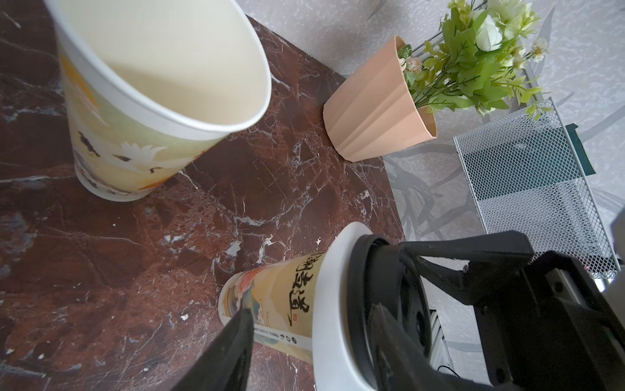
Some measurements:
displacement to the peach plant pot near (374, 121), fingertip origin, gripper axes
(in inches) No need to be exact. 5 in to the right; 1 in up; 14 in forward.
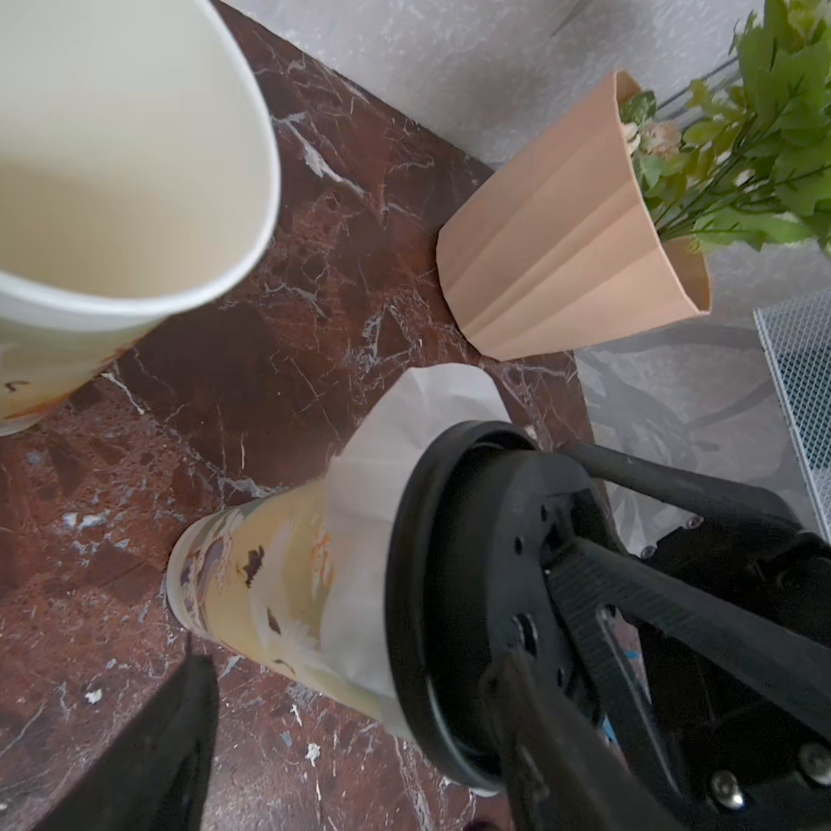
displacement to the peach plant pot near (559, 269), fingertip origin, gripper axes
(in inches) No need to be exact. 6 in to the right; 1 in up; 12 in forward.
